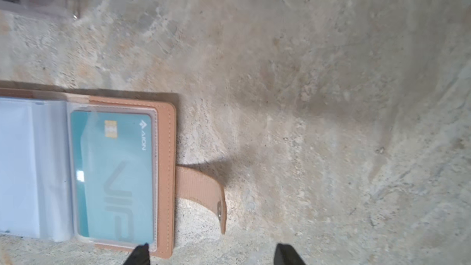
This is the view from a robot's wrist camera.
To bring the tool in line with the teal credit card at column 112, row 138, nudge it left.
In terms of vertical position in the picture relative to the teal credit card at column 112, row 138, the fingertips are further down.
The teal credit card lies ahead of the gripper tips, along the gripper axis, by 9 centimetres.
